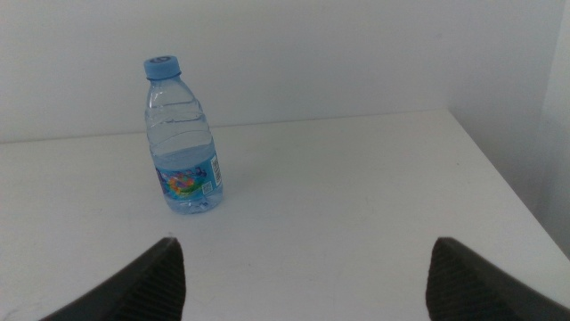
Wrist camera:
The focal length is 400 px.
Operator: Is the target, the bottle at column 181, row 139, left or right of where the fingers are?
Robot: Left
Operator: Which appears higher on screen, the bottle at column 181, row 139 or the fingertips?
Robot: The bottle at column 181, row 139
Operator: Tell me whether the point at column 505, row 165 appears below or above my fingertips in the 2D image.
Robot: Above
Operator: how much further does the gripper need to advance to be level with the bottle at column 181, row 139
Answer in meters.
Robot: 0.291 m
